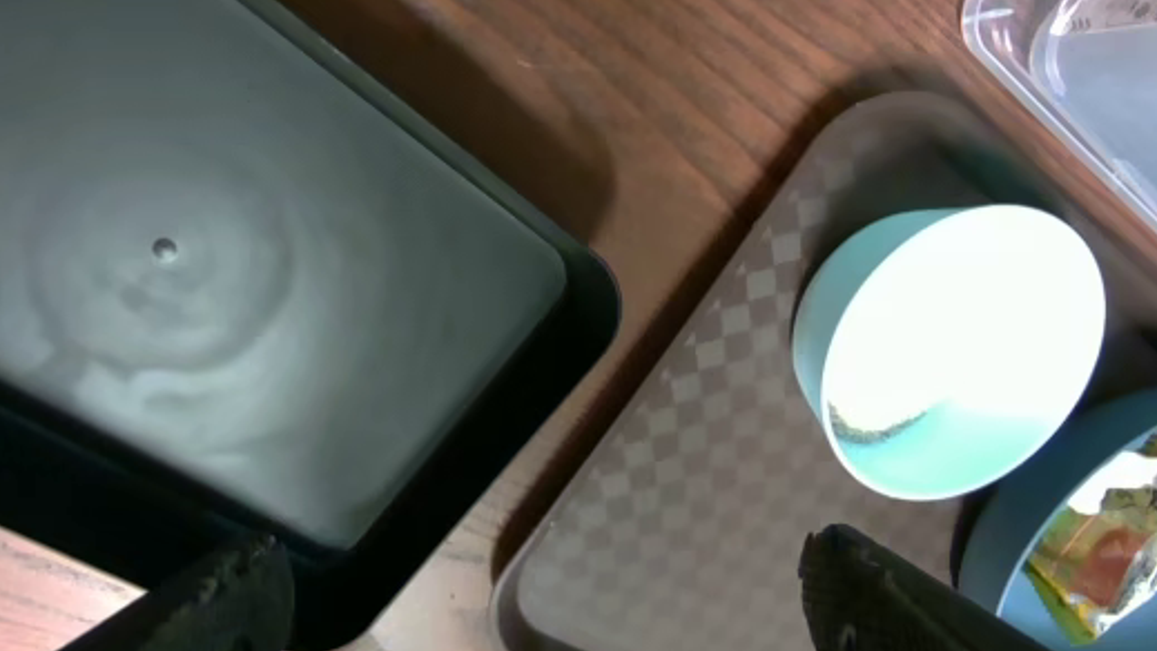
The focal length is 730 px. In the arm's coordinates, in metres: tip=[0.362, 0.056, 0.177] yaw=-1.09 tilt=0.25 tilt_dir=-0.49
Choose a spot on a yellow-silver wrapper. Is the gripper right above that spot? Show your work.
Yellow-silver wrapper: pixel (1122, 533)
Going straight down, the gripper lands at: (433, 249)
Offset right in the image ≈ 0.301 m
Offset up in the image ≈ -0.131 m
Image right, in the arm's axes = (cos(yaw), sin(yaw)) = (cos(-1.09), sin(-1.09)) = (0.462, -0.887)
Image up, in the arm's axes = (-sin(yaw), cos(yaw)) = (0.887, 0.462)
Move = offset right · image right + offset up · image up = 0.301 · (0.462, -0.887) + (-0.131) · (0.887, 0.462) = (0.023, -0.328) m
New position = tip + move = (0.362, 0.056) + (0.023, -0.328) = (0.385, -0.272) m
Distance to move = √(0.023² + (-0.328)²) = 0.329 m
Lined up (within 0.02 m)? 0.329 ≥ 0.02, so no
